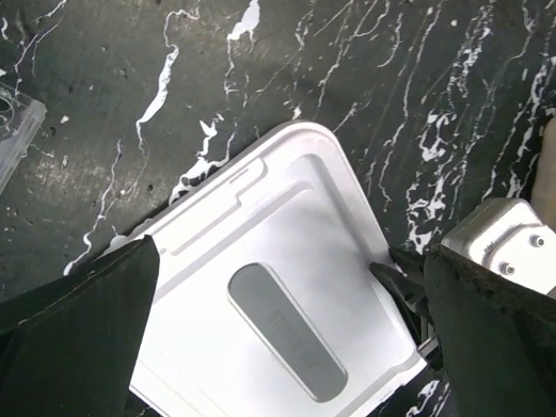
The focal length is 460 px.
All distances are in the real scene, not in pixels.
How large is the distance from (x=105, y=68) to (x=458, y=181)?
0.305m

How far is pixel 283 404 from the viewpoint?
389 mm

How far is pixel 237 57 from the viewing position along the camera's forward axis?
0.281m

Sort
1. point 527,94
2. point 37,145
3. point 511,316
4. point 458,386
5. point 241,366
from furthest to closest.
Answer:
1. point 527,94
2. point 241,366
3. point 37,145
4. point 458,386
5. point 511,316

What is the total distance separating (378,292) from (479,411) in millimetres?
293

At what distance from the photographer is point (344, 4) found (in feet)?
0.979

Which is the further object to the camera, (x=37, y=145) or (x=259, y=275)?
(x=259, y=275)

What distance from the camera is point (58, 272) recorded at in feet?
0.930

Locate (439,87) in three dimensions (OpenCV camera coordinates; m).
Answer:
(0.128, -0.096, 0.359)

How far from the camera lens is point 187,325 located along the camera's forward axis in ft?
1.062

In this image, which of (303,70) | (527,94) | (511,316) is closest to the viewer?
(511,316)

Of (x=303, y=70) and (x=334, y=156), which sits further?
(x=334, y=156)

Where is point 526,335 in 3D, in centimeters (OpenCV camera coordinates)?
(4.6, 2.3, 8.3)

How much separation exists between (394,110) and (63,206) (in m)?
0.238

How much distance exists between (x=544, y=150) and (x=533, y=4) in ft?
0.450

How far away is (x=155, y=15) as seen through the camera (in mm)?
253

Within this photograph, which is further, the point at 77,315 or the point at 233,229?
the point at 233,229

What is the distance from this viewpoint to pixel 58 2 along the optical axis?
23.2cm

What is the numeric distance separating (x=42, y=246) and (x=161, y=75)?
122 mm

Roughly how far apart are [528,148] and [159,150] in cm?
35.1

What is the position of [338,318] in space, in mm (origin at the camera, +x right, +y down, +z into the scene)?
(51, 91, 382)

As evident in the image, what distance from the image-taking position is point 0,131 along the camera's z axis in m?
0.242

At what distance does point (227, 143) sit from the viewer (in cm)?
30.0
